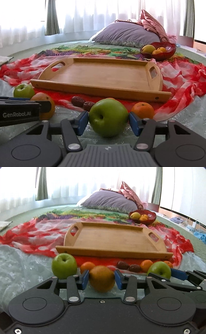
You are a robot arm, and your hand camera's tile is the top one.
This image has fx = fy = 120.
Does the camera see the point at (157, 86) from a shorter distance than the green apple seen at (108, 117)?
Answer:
nope
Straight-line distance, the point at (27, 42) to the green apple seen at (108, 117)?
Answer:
The distance of the point at (27, 42) from the green apple seen at (108, 117) is about 173 centimetres.
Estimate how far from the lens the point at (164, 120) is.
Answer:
The point at (164, 120) is at a depth of 18 centimetres.
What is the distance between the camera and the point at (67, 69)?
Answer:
The distance from the camera to the point at (67, 69) comes out to 43 centimetres.
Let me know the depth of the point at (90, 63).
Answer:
The distance from the camera to the point at (90, 63) comes out to 48 centimetres.
